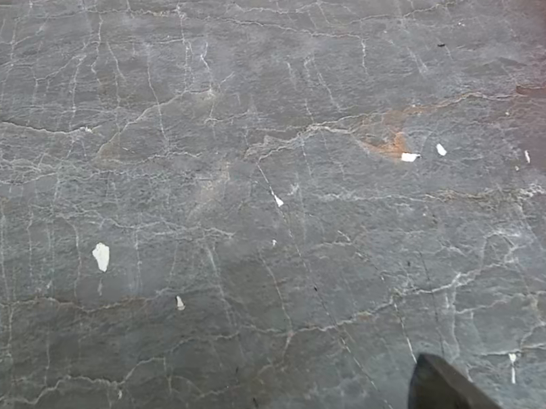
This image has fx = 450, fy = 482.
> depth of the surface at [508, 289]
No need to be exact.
Depth: 0.18 m.
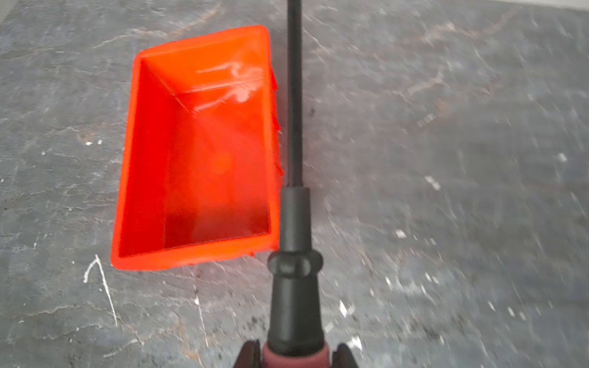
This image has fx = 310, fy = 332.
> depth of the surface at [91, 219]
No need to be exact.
Depth: 0.32 m.
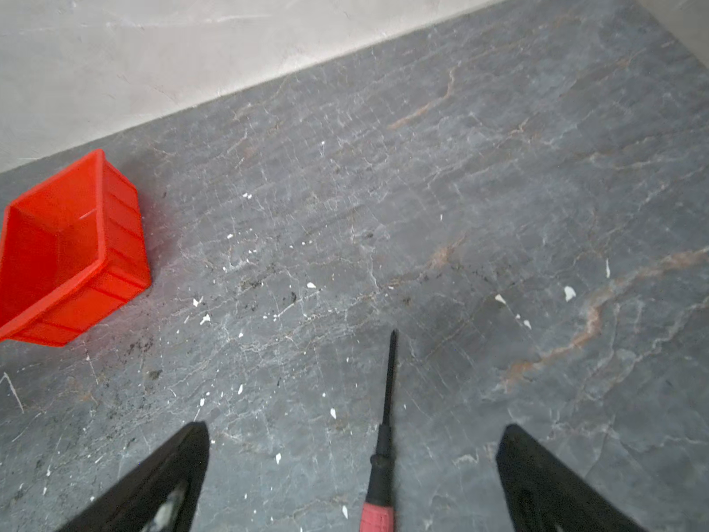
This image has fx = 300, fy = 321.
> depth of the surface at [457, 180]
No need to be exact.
Depth: 0.29 m.
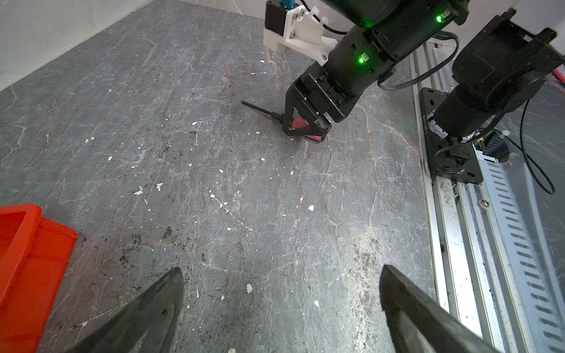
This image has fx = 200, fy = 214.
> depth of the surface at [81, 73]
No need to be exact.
Depth: 0.39 m.
